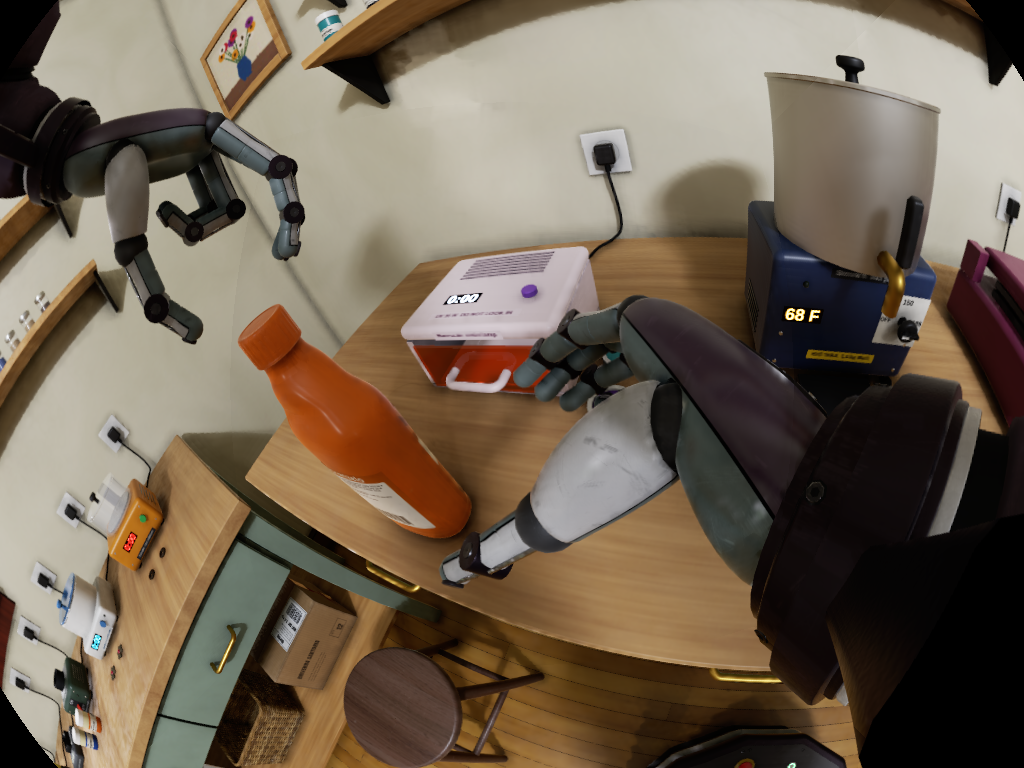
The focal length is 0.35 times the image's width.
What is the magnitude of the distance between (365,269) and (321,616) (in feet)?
3.44

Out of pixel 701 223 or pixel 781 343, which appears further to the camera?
pixel 701 223

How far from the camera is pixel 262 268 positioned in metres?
1.04

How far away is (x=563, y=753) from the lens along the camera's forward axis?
0.61 meters

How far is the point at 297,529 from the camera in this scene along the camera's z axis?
1210 mm

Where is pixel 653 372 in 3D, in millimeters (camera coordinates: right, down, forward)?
(38, -3, 91)

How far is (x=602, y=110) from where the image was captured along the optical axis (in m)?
0.49

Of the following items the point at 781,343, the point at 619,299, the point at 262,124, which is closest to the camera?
the point at 781,343

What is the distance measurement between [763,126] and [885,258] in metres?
0.43

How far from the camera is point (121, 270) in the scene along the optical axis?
1.845 ft

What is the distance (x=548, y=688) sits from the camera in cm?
78.1

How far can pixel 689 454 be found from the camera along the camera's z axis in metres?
0.07

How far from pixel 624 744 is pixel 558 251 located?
119.6cm

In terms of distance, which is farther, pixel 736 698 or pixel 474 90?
pixel 736 698

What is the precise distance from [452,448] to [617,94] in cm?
62.8

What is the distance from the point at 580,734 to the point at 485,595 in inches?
35.82

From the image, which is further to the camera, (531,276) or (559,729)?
(559,729)

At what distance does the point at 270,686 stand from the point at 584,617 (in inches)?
48.40

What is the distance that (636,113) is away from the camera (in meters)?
0.47

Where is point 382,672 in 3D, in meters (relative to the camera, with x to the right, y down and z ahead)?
(-0.279, 0.621, 0.561)

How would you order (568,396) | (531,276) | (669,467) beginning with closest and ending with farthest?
(669,467)
(568,396)
(531,276)

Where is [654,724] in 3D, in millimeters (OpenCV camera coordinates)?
(391, 934, 609)

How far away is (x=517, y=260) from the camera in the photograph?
0.45 m
